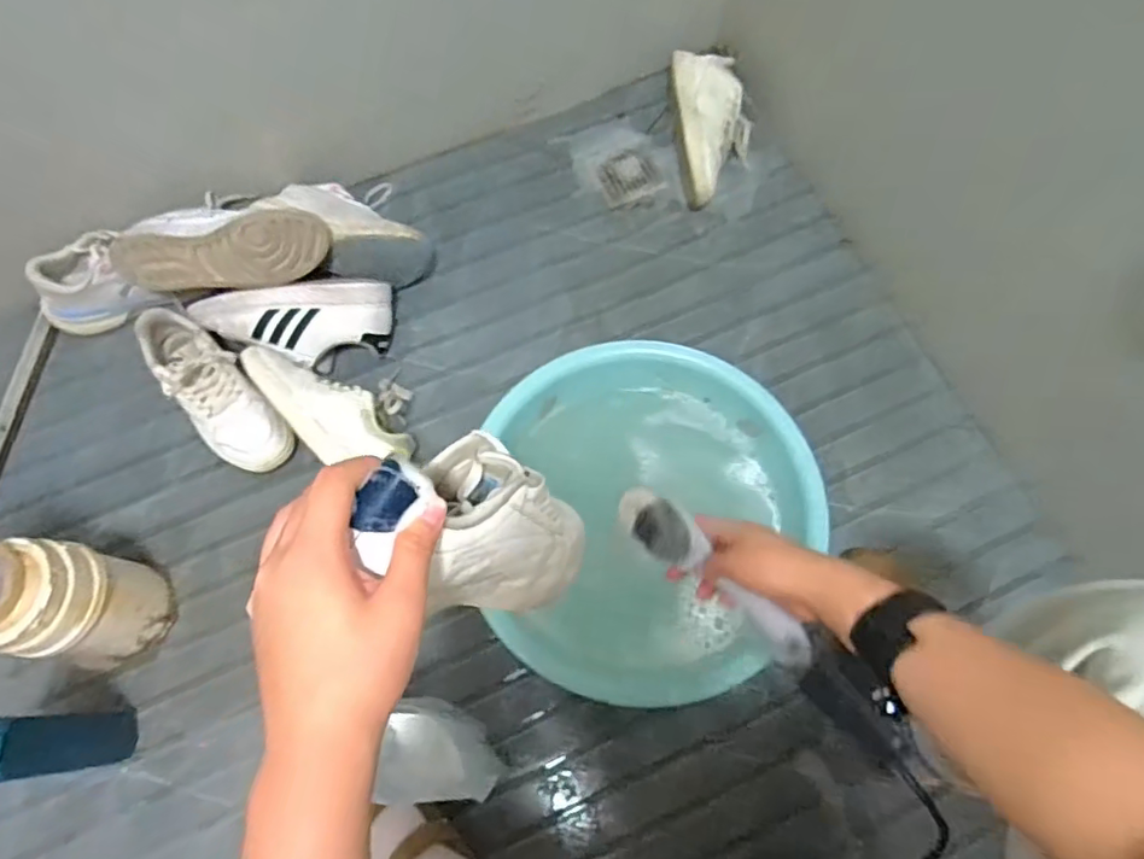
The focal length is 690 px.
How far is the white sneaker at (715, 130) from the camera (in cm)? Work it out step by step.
Edge pixels: (682, 50), (703, 207)
Real size across the view ≈ 22.7 cm
Size in the image = √((703 - 682)² + (207 - 50)²) = 158 px
Distance from the camera = focal length × real size / size in the image = 690 × 22.7 / 158 = 99.1 cm
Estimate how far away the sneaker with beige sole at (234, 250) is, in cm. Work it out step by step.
Edge pixels: (109, 257), (331, 244)
Real size across the view ≈ 28.0 cm
Size in the image = √((331 - 109)² + (257 - 244)²) = 222 px
Distance from the camera = focal length × real size / size in the image = 690 × 28.0 / 222 = 87.0 cm
